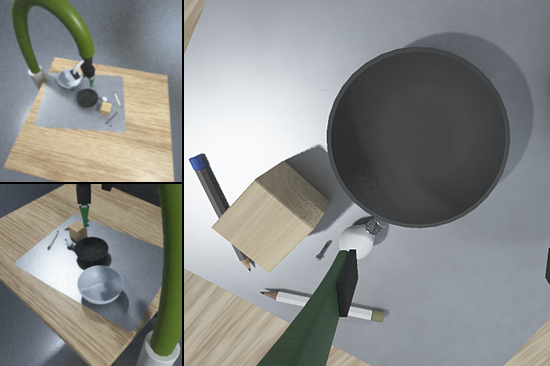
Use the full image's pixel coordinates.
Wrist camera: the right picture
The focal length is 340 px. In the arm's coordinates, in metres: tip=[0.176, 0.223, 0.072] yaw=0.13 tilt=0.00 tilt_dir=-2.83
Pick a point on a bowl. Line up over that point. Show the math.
Bowl: at (418, 137)
Spot straight below the gripper: (432, 151)
Offset right in the picture ~ -0.011 m
Offset up in the picture ~ 0.011 m
Picture right, in the arm's axes = (cos(yaw), sin(yaw)) = (cos(0.13), sin(0.13)) = (0.992, 0.130)
Picture up, in the arm's axes = (-sin(yaw), cos(yaw)) = (-0.130, 0.992)
Move = offset right * picture right + offset up * picture up = -0.011 * (0.992, 0.130) + 0.011 * (-0.130, 0.992) = (-0.012, 0.009) m
Goal = tip + move = (0.176, 0.223) + (-0.012, 0.009) = (0.164, 0.232) m
Distance to move = sqrt((-0.012)**2 + 0.009**2) = 0.015 m
Lined up to begin with (within 0.02 m)? 0.015 < 0.02, so yes
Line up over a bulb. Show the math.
Bulb: at (361, 237)
Spot straight below the gripper: (432, 151)
Offset right in the picture ~ -0.057 m
Offset up in the picture ~ -0.062 m
Picture right, in the arm's axes = (cos(yaw), sin(yaw)) = (cos(0.13), sin(0.13)) = (0.992, 0.130)
Picture up, in the arm's axes = (-sin(yaw), cos(yaw)) = (-0.130, 0.992)
Move = offset right * picture right + offset up * picture up = -0.057 * (0.992, 0.130) + (-0.062) * (-0.130, 0.992) = (-0.048, -0.069) m
Goal = tip + move = (0.176, 0.223) + (-0.048, -0.069) = (0.128, 0.154) m
Distance to move = sqrt((-0.048)**2 + (-0.069)**2) = 0.084 m
Lined up to begin with (within 0.02 m)? 0.084 >= 0.02, so no
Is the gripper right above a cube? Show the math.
Cube: at (272, 216)
Spot straight below the gripper: (432, 151)
Offset right in the picture ~ -0.109 m
Offset up in the picture ~ -0.032 m
Picture right, in the arm's axes = (cos(yaw), sin(yaw)) = (cos(0.13), sin(0.13)) = (0.992, 0.130)
Picture up, in the arm's axes = (-sin(yaw), cos(yaw)) = (-0.130, 0.992)
Move = offset right * picture right + offset up * picture up = -0.109 * (0.992, 0.130) + (-0.032) * (-0.130, 0.992) = (-0.104, -0.046) m
Goal = tip + move = (0.176, 0.223) + (-0.104, -0.046) = (0.072, 0.177) m
Distance to move = sqrt((-0.104)**2 + (-0.046)**2) = 0.114 m
Lined up (within 0.02 m)? 0.114 >= 0.02, so no
